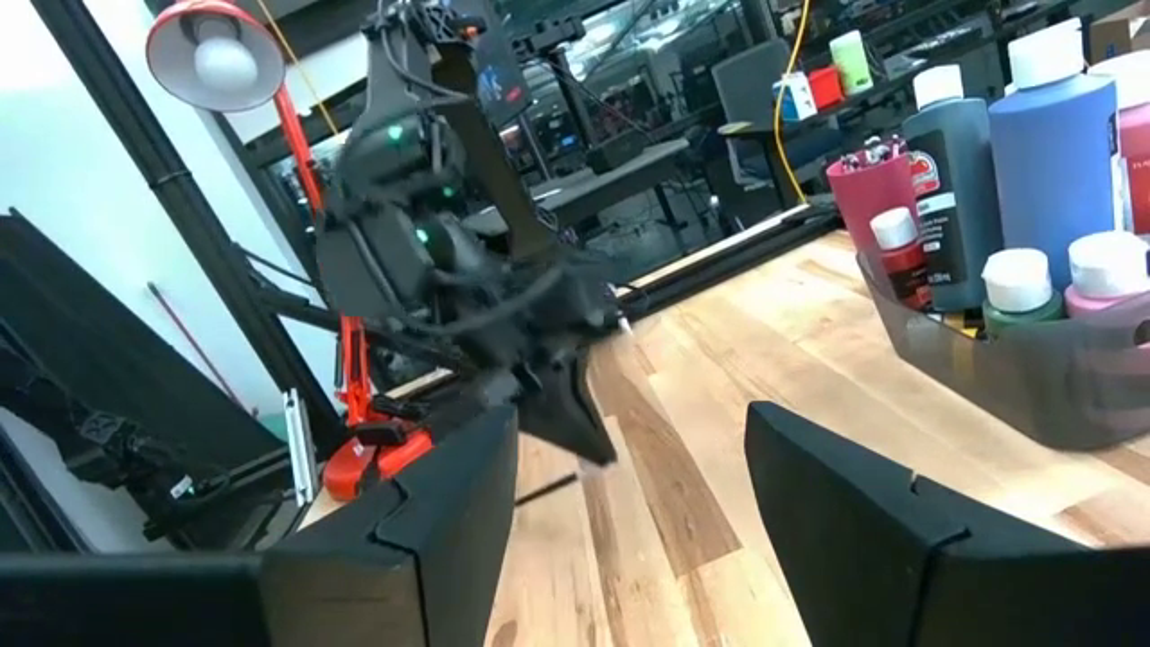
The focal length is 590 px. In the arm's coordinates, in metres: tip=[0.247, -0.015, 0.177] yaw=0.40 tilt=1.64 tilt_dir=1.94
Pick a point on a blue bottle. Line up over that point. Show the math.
Blue bottle: pixel (1055, 119)
Going straight down, the gripper lands: below the image
Error right in the image ≈ 0.221 m
Error up in the image ≈ 0.192 m
Image right, in the arm's axes = (cos(yaw), sin(yaw)) = (cos(0.40), sin(0.40)) = (0.921, 0.389)
Image up, in the arm's axes = (-sin(yaw), cos(yaw)) = (-0.389, 0.921)
Move = error right × image right + error up × image up = 0.221 × (0.921, 0.389) + 0.192 × (-0.389, 0.921) = (0.129, 0.263) m
Target = tip + move = (0.247, -0.015) + (0.129, 0.263) = (0.376, 0.248) m
Distance to move = √(0.129² + 0.263²) = 0.293 m
Already lined up (within 0.02 m)? 0.293 ≥ 0.02, so no
